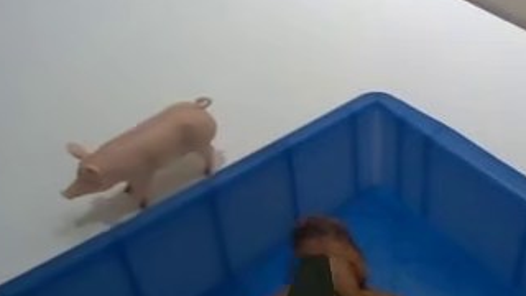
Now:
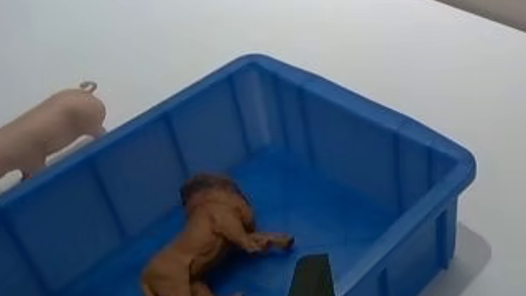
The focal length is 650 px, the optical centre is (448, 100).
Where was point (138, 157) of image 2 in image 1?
[256, 192]
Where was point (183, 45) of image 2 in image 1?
[291, 59]
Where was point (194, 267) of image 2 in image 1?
out of view
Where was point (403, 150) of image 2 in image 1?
out of view
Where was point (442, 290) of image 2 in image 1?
out of view
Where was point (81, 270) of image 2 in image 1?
out of view
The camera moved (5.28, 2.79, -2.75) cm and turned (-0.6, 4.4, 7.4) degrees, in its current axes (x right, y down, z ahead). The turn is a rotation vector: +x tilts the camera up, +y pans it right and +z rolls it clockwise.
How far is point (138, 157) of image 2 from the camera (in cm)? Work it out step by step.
Match in image 1: (256, 192)
Lens distortion: small
Without the rotation = (256, 192) rotated by (0.6, -4.4, -7.4) degrees = (214, 215)
Shift in x = 214 − 138 = 76 px
Pixels from centre = 214 − 448 = -234 px
Depth = (focal length × move right − pixels from centre × move ahead) ÷ shift = (650 × 5.28 − (-234) × (-2.75)) ÷ 76 = (3432 − 643.5) ÷ 76 = 2788.5 ÷ 76 = 36.7 cm
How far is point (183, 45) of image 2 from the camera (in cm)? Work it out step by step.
Match in image 1: (291, 59)
Lens distortion: small
Without the rotation = (291, 59) rotated by (0.6, -4.4, -7.4) degrees = (233, 75)
Shift in x = 233 − 183 = 50 px
Pixels from centre = 233 − 448 = -215 px
Depth = (focal length × move right − pixels from centre × move ahead) ÷ shift = (650 × 5.28 − (-215) × (-2.75)) ÷ 50 = (3432 − 591.25) ÷ 50 = 2840.75 ÷ 50 = 56.8 cm
